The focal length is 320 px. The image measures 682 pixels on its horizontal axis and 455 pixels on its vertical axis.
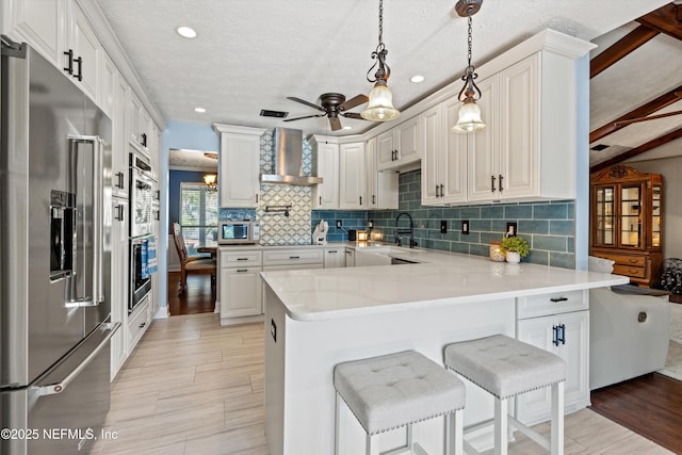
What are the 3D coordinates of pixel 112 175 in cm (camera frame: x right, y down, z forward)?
(-147, -34, 207)

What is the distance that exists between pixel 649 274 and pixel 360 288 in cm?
685

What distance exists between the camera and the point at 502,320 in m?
1.79

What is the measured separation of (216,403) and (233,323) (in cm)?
179

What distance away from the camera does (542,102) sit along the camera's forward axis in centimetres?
208

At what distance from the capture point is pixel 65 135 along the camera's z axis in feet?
4.35

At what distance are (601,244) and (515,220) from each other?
5.48 m

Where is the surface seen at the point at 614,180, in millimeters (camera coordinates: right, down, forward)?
(5290, -907, 6234)

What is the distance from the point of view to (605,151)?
244 inches

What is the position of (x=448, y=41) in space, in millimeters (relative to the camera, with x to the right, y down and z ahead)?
(745, -1297, 2240)

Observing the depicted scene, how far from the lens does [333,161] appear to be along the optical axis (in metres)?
4.64

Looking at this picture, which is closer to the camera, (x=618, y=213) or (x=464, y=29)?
(x=464, y=29)

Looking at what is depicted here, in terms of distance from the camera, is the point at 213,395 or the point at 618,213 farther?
the point at 618,213

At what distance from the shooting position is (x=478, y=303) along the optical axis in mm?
1734

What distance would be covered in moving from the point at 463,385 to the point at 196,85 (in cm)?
325

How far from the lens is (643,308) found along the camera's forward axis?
243cm

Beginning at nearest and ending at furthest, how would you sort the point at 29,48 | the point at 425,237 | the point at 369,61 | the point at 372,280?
the point at 29,48, the point at 372,280, the point at 369,61, the point at 425,237

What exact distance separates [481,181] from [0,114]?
267 cm

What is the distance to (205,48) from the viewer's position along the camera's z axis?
93.9 inches

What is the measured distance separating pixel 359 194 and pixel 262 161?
57.4 inches

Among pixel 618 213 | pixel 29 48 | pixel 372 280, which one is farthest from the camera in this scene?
pixel 618 213

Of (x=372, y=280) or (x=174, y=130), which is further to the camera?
(x=174, y=130)

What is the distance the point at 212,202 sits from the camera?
798 cm
